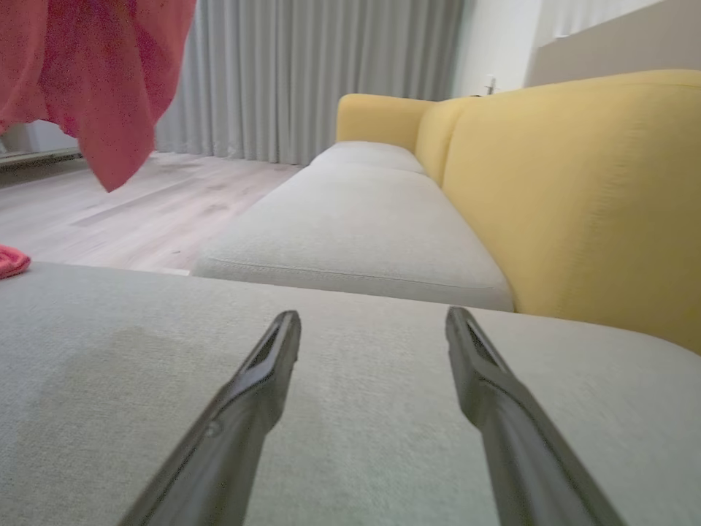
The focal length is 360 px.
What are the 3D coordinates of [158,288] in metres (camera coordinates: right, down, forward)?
(-0.208, 0.028, 0.399)

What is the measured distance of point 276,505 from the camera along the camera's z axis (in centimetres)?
18.0

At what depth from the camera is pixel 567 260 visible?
0.529 metres

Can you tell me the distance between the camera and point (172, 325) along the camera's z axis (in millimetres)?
324

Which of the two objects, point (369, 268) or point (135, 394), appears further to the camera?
point (369, 268)

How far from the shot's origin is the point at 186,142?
3.746 m

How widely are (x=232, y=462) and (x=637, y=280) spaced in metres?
0.603

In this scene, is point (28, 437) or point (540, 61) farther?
point (540, 61)

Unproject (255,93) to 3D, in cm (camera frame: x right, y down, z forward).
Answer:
(-88.3, -158.8, 355.4)

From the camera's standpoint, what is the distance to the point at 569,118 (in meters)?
0.584

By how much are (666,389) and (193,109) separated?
13.460 ft

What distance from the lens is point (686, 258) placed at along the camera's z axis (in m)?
0.469

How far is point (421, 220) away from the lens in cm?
81.3

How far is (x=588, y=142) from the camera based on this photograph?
1.683 ft

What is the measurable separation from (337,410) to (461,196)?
3.487 feet

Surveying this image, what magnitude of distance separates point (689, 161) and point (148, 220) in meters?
1.956

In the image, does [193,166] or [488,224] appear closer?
[488,224]

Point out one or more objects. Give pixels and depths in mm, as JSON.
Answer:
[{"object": "grey cushion", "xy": [118, 380], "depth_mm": 254}]
